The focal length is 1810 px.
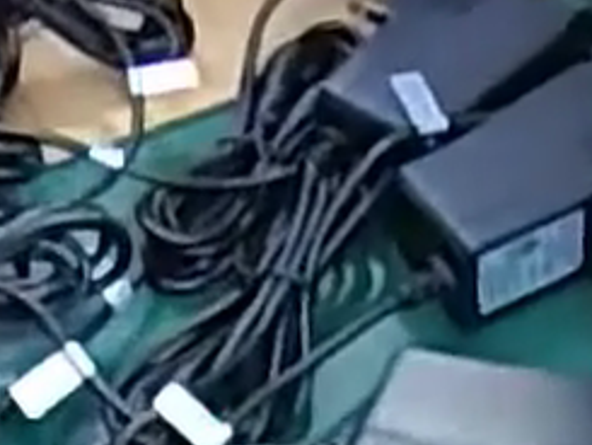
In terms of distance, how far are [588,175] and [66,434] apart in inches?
5.44

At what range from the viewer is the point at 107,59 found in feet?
1.687

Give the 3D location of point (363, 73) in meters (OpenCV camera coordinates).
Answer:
(0.017, -0.038, 0.465)

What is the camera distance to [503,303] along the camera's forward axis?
1.448 ft

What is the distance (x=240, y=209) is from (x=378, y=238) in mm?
36

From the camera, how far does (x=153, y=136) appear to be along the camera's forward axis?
49.6 centimetres

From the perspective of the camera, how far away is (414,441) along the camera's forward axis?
15.26 inches

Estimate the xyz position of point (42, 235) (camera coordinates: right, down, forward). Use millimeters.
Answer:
(-61, 3, 430)

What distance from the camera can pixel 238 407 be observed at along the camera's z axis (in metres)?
0.414

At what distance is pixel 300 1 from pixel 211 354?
117 mm

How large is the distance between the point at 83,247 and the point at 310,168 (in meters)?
0.064

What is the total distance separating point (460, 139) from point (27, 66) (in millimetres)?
140

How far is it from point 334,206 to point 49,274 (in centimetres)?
7.3

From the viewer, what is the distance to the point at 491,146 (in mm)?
449

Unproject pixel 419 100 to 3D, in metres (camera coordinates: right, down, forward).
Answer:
(0.030, -0.030, 0.449)

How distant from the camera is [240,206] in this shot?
0.461 m

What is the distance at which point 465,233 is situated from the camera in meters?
0.427

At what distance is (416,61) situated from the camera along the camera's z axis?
0.465m
